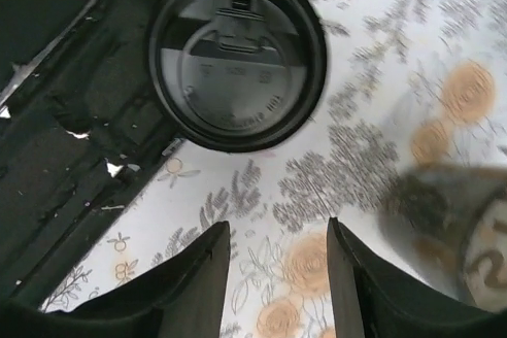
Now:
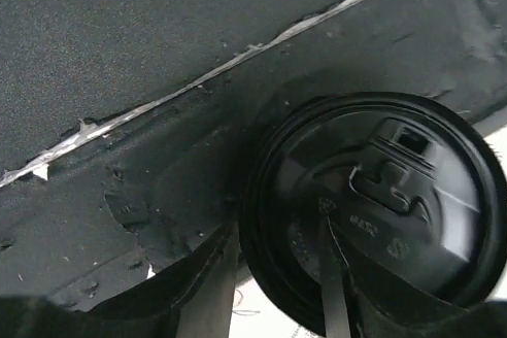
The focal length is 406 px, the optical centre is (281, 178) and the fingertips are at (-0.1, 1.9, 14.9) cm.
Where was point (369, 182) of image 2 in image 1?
[227, 39]
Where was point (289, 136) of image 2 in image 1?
[161, 33]
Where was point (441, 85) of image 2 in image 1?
out of view
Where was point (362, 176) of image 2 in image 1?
[221, 37]
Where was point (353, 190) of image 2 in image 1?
[220, 49]
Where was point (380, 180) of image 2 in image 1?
[234, 35]
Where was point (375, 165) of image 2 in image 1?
[226, 27]
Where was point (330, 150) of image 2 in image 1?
[192, 29]
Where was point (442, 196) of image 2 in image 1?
[274, 31]
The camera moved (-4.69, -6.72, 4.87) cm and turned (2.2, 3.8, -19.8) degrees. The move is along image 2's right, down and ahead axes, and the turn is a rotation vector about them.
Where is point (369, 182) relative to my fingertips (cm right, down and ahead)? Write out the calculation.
In image 1: (227, 39)
Lens distortion: small
With the camera's turn undone = (227, 39) rotated by (-2.2, -3.8, 19.8) degrees = (248, 40)
Parallax in y = 40 − 182 = -142 px
Pixels from centre = 40 − 178 = -138 px
Depth = (focal length × move down − pixels from centre × move ahead) ÷ parallax = (406 × (-6.72) − (-138) × 4.87) ÷ (-142) = (-2728.32 − (-672.06)) ÷ (-142) = -2056.26 ÷ (-142) = 14.5 cm
Right of the camera = (x − centre x) × depth ÷ focal length = (369 − 281) × 14.5 ÷ 406 = 3.1 cm
Down from the camera = (y − centre y) × depth ÷ focal length = (182 − 178) × 14.5 ÷ 406 = 0.1 cm
Offset = (right, down, depth) − fingertips = (3.1, 0.1, 14.5) − (-0.1, 1.9, 14.9) = (3.2, -1.8, -0.4) cm
Would the fingertips close on that exact spot? maybe
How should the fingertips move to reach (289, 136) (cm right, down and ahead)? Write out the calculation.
In image 1: (161, 33)
Lens distortion: small
With the camera's turn undone = (161, 33) rotated by (-2.2, -3.8, 19.8) degrees = (188, 11)
Parallax in y = 11 − 136 = -125 px
Pixels from centre = 11 − 178 = -167 px
Depth = (focal length × move down − pixels from centre × move ahead) ÷ parallax = (406 × (-6.72) − (-167) × 4.87) ÷ (-125) = (-2728.32 − (-813.29)) ÷ (-125) = -1915.03 ÷ (-125) = 15.3 cm
Right of the camera = (x − centre x) × depth ÷ focal length = (289 − 281) × 15.3 ÷ 406 = 0.3 cm
Down from the camera = (y − centre y) × depth ÷ focal length = (136 − 178) × 15.3 ÷ 406 = -1.6 cm
Offset = (right, down, depth) − fingertips = (0.3, -1.6, 15.3) − (-0.1, 1.9, 14.9) = (0.4, -3.5, 0.4) cm
Would the fingertips close on that exact spot? no
